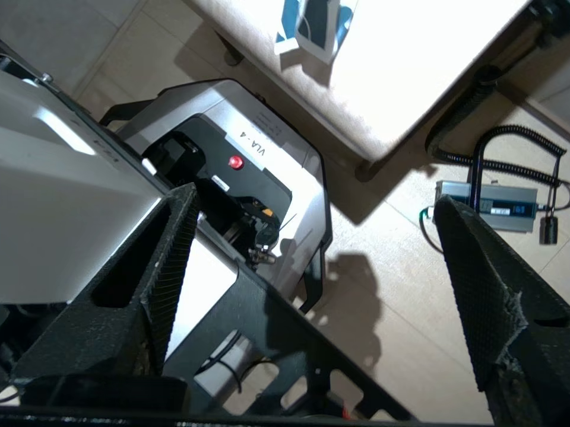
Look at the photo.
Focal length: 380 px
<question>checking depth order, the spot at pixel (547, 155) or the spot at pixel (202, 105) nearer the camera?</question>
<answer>spot at pixel (202, 105)</answer>
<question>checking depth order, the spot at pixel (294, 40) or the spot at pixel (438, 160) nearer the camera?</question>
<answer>spot at pixel (294, 40)</answer>
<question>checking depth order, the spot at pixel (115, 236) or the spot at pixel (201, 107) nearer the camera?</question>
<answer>spot at pixel (115, 236)</answer>
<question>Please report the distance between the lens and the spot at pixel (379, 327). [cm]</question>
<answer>98.3</answer>
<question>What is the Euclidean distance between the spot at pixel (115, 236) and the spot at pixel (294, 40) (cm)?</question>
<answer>21.7</answer>
